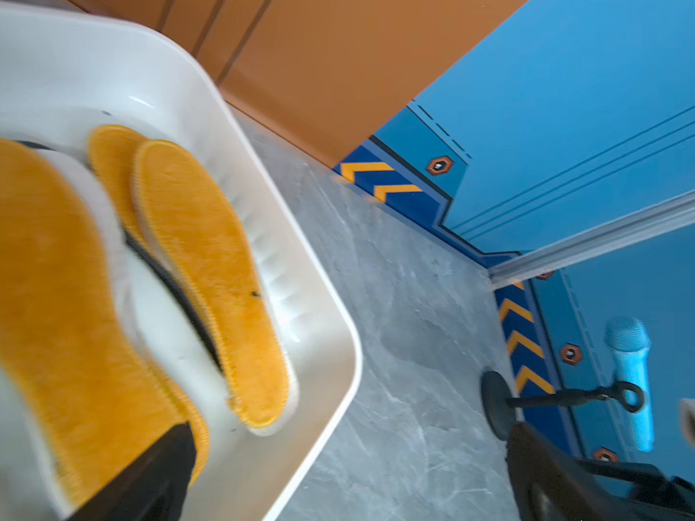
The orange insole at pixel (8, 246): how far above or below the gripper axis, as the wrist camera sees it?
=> up 0.8 centimetres
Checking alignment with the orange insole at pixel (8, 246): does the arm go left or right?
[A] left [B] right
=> [A]
